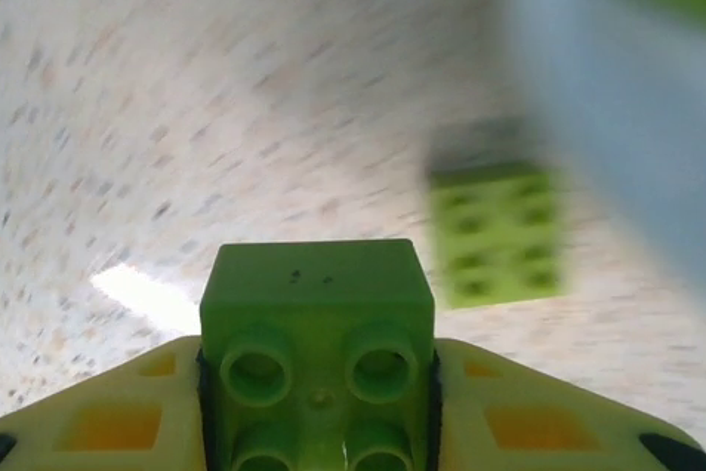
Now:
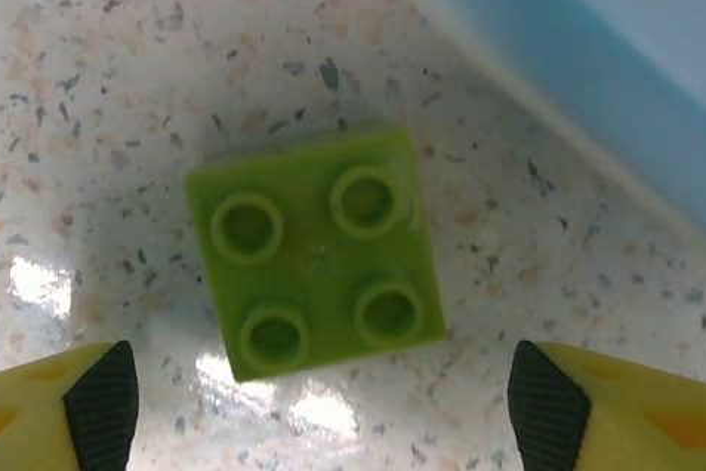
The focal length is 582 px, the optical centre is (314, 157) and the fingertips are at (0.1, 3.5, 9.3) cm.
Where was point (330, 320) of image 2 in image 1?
[506, 278]
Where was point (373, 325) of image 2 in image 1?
[530, 282]
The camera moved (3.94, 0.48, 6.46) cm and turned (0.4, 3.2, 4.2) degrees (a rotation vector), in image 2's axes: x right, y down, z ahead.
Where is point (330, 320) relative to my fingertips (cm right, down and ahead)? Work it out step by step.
Same point in image 1: (506, 278)
Lens distortion: small
Corrected for the turn = (506, 278) rotated by (-0.4, -3.2, -4.2) degrees = (479, 267)
Parallax in x = 479 − 330 = 149 px
Pixels from centre = 479 − 314 = 165 px
Depth = (focal length × move right − pixels from centre × move ahead) / parallax = (582 × 3.94 − 165 × 6.46) / 149 = (2293.08 − 1065.9) / 149 = 1227.18 / 149 = 8.2 cm
Right of the camera = (x − centre x) × depth / focal length = (330 − 314) × 8.2 / 582 = 0.2 cm
Down from the camera = (y − centre y) × depth / focal length = (320 − 157) × 8.2 / 582 = 2.3 cm
From the fingertips = (right, down, depth) − fingertips = (0.2, 2.3, 8.2) − (0.1, 3.5, 9.3) = (0.1, -1.2, -1.1) cm
Between the fingers? maybe
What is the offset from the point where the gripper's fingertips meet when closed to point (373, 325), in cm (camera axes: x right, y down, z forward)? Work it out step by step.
Same point in image 1: (530, 282)
Lens distortion: small
Corrected for the turn = (530, 282) rotated by (-0.4, -3.2, -4.2) degrees = (503, 269)
Parallax in x = 503 − 373 = 130 px
Pixels from centre = 503 − 314 = 189 px
Depth = (focal length × move right − pixels from centre × move ahead) / parallax = (582 × 3.94 − 189 × 6.46) / 130 = (2293.08 − 1220.94) / 130 = 1072.14 / 130 = 8.2 cm
Right of the camera = (x − centre x) × depth / focal length = (373 − 314) × 8.2 / 582 = 0.8 cm
Down from the camera = (y − centre y) × depth / focal length = (325 − 157) × 8.2 / 582 = 2.4 cm
From the fingertips = (right, down, depth) − fingertips = (0.8, 2.4, 8.2) − (0.1, 3.5, 9.3) = (0.7, -1.1, -1.1) cm
Between the fingers? maybe
